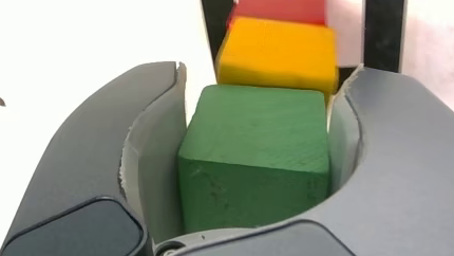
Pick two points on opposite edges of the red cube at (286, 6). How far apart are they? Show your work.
Real span ~ 4.0 cm
Opposite edges: (235, 6), (326, 6)
Apparent span = 326 - 235 = 91 px
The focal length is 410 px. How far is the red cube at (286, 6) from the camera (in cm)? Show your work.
Depth = focal length * real span / apparent span = 410 * 4.0 / 91 = 18.0 cm
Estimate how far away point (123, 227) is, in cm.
6.9
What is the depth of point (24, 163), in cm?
33.5
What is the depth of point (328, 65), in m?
0.134
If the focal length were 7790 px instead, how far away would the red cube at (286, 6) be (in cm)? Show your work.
Depth = focal length * real span / apparent span = 7790 * 4.0 / 91 = 342.4 cm
